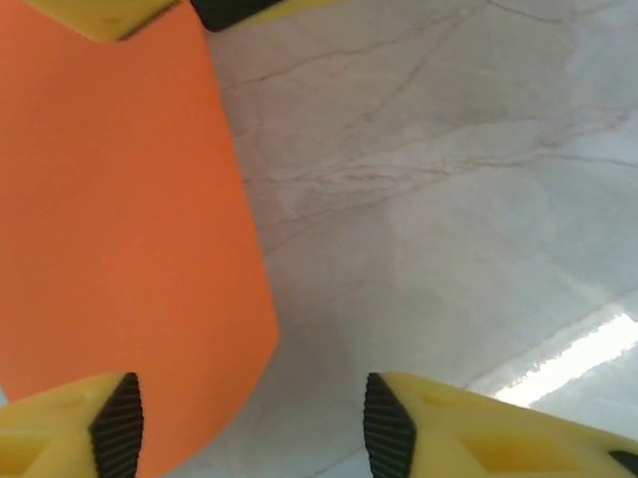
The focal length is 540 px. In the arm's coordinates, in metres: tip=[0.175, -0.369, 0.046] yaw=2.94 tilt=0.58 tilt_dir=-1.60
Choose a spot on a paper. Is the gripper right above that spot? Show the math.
Paper: pixel (80, 198)
Going straight down, the gripper lands at: (265, 367)
Error right in the image: about -0.045 m
Error up in the image: about 0.039 m
Image right, in the arm's axes = (cos(yaw), sin(yaw)) = (cos(2.94), sin(2.94)) = (-0.980, 0.200)
Image up, in the arm's axes = (-sin(yaw), cos(yaw)) = (-0.200, -0.980)
Move = error right * image right + error up * image up = -0.045 * (-0.980, 0.200) + 0.039 * (-0.200, -0.980) = (0.036, -0.047) m
Target = tip + move = (0.175, -0.369) + (0.036, -0.047) = (0.211, -0.416) m
Distance to move = sqrt(0.036^2 + (-0.047)^2) = 0.059 m
Lined up (within 0.02 m)? 0.059 >= 0.02, so no
